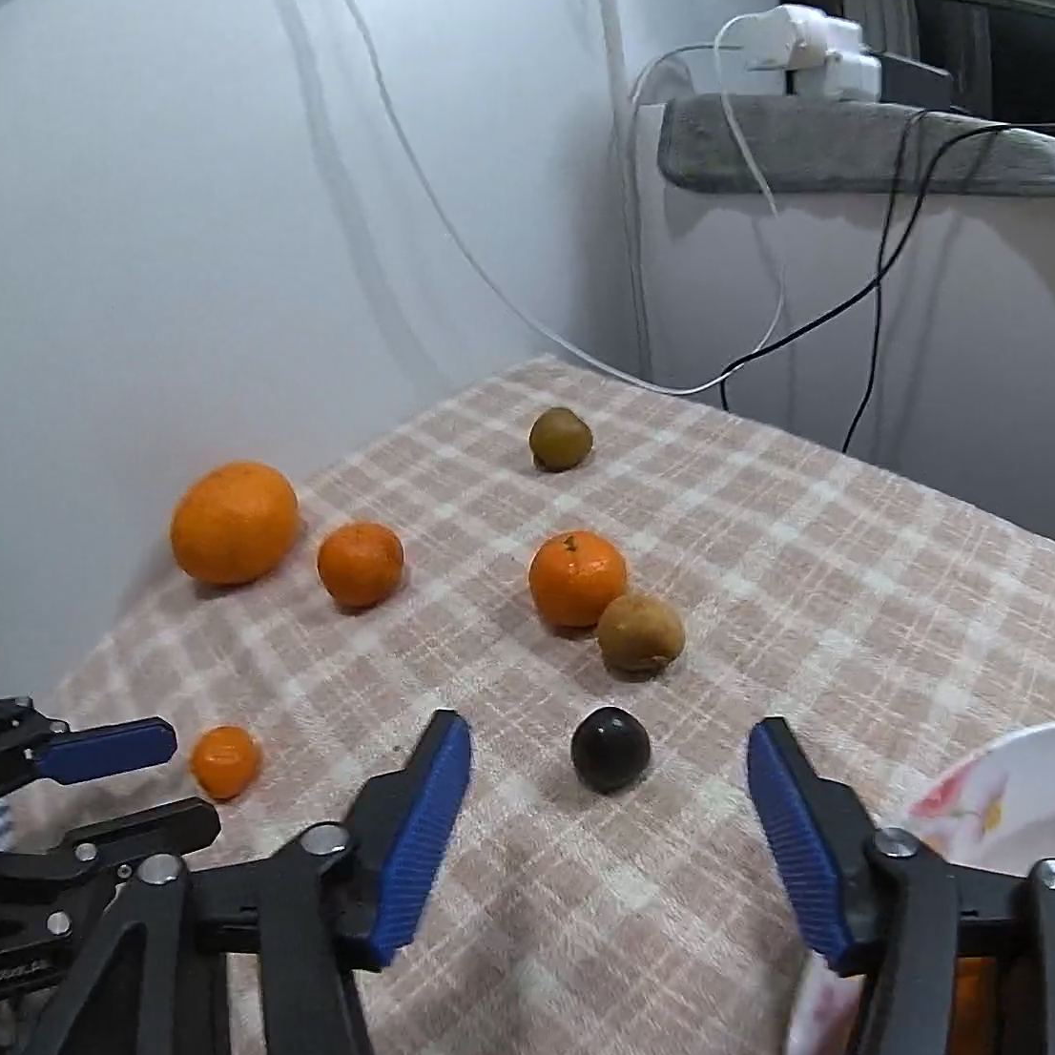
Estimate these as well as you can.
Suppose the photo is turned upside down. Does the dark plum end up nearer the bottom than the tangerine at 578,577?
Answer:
No
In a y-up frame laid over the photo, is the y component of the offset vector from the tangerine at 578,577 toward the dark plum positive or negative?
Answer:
Negative
